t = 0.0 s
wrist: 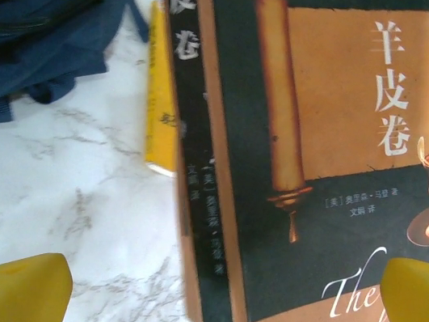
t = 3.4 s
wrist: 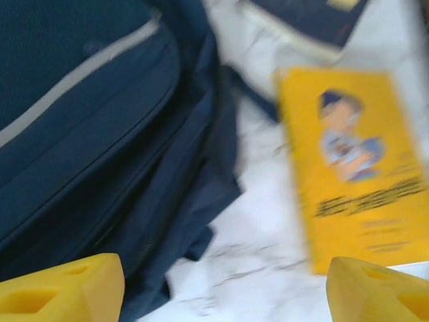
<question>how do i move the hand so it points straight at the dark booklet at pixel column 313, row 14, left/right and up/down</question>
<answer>98 mm right, 54 mm up.</answer>
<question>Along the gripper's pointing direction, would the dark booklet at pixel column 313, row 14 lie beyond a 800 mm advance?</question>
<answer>No.</answer>
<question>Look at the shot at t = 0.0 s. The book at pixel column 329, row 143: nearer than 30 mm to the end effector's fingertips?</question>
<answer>No.</answer>
